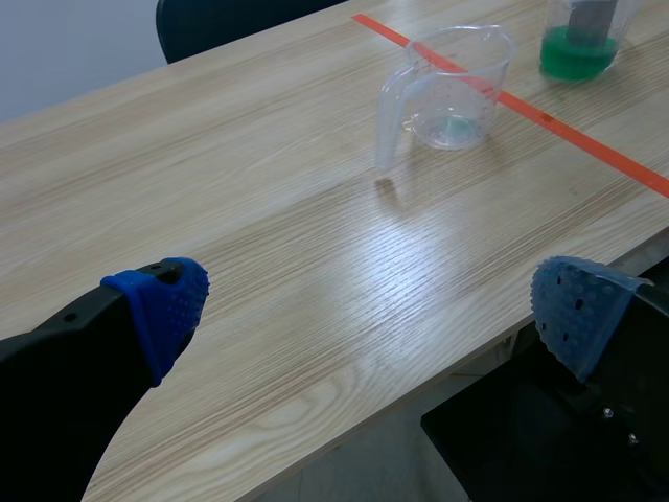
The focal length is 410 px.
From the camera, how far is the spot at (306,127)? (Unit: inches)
Its depth is about 18.1 inches.
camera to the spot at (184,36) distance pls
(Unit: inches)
Maybe 24.4 inches.
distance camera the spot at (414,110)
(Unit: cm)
Approximately 38.1 centimetres.
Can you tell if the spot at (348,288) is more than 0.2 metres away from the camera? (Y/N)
Y.
